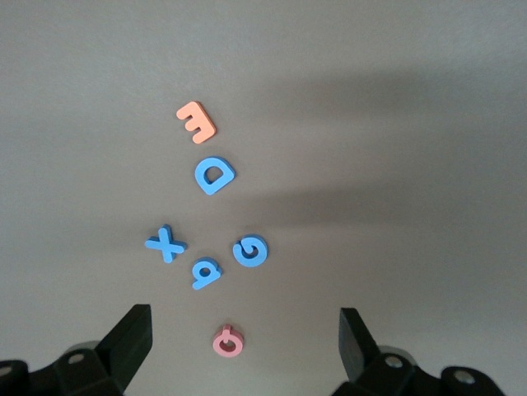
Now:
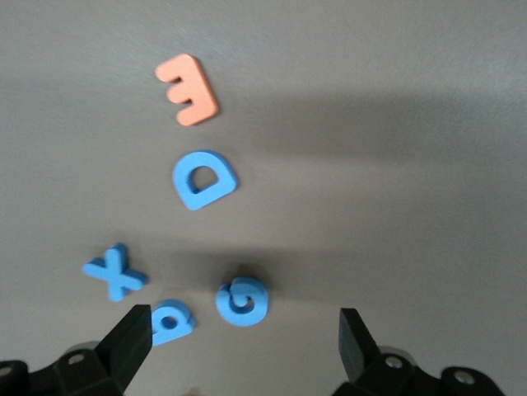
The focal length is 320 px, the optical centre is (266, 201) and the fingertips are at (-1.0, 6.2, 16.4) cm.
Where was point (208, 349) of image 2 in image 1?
[233, 287]
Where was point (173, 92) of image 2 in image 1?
[187, 124]
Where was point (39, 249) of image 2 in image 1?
[114, 236]
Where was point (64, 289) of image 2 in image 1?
[133, 260]
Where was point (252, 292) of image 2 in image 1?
[255, 242]
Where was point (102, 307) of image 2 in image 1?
[160, 268]
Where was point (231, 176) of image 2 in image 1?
[231, 169]
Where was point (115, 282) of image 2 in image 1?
[166, 250]
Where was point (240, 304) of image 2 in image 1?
[249, 252]
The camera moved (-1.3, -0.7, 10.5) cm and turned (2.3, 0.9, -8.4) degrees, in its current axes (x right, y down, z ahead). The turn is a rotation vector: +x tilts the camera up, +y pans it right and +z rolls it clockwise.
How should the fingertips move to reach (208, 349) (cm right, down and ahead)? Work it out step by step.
Match in image 1: (233, 287)
Lens distortion: small
Corrected for the turn = (233, 287) rotated by (-2.3, -0.9, 8.4) degrees = (214, 295)
Shift in y = 295 − 349 = -54 px
Pixels from centre = 295 − 201 = 94 px
Depth = (focal length × move down − pixels from centre × move ahead) ÷ shift = (320 × (-0.7) − 94 × 10.5) ÷ (-54) = (-224 − 987) ÷ (-54) = -1211 ÷ (-54) = 22.4 cm
Right of the camera = (x − centre x) × depth ÷ focal length = (208 − 266) × 22.4 ÷ 320 = -4.1 cm
Down from the camera = (y − centre y) × depth ÷ focal length = (349 − 201) × 22.4 ÷ 320 = 10.4 cm
Offset = (right, down, depth) − fingertips = (-4.1, 10.4, 22.4) − (-1.0, 6.2, 16.4) = (-3.1, 4.2, 6.0) cm
Between the fingers? no
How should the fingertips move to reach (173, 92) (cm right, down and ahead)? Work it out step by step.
Match in image 1: (187, 124)
Lens distortion: small
Corrected for the turn = (187, 124) rotated by (-2.3, -0.9, 8.4) degrees = (194, 126)
Shift in y = 126 − 92 = 34 px
Pixels from centre = 126 − 201 = -75 px
Depth = (focal length × move down − pixels from centre × move ahead) ÷ shift = (320 × (-0.7) − (-75) × 10.5) ÷ 34 = (-224 − (-787.5)) ÷ 34 = 563.5 ÷ 34 = 16.6 cm
Right of the camera = (x − centre x) × depth ÷ focal length = (173 − 266) × 16.6 ÷ 320 = -4.8 cm
Down from the camera = (y − centre y) × depth ÷ focal length = (92 − 201) × 16.6 ÷ 320 = -5.7 cm
Offset = (right, down, depth) − fingertips = (-4.8, -5.7, 16.6) − (-1.0, 6.2, 16.4) = (-3.8, -11.9, 0.2) cm
Between the fingers? no
